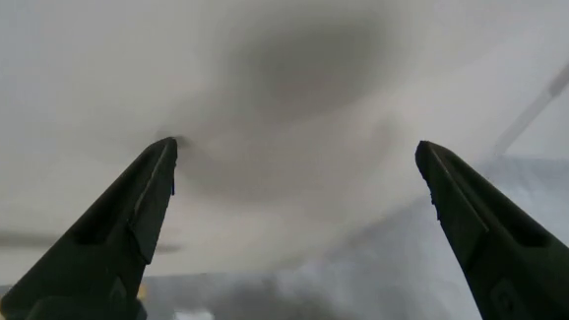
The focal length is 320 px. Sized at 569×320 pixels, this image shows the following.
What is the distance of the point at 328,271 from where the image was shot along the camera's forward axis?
0.69m

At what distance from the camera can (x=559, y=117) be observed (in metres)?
0.40

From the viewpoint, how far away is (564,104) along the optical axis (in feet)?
1.22

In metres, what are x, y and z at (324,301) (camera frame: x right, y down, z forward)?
(0.082, 0.294, 0.671)

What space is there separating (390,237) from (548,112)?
0.36 m

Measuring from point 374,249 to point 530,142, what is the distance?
0.33 m

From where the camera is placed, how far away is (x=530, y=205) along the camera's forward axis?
0.60 metres

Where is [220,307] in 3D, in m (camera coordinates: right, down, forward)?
(-0.150, 0.341, 0.741)

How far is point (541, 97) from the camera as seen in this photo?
1.191 ft

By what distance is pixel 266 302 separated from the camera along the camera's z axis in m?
0.71

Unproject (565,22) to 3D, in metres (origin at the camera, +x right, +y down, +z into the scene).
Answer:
(0.225, -0.110, 0.261)

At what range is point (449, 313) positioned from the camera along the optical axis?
59.3 centimetres

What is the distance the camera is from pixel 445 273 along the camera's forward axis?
2.014ft

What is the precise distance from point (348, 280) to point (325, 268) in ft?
0.17

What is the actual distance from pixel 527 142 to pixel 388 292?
1.185ft

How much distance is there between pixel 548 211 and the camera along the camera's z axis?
591 millimetres
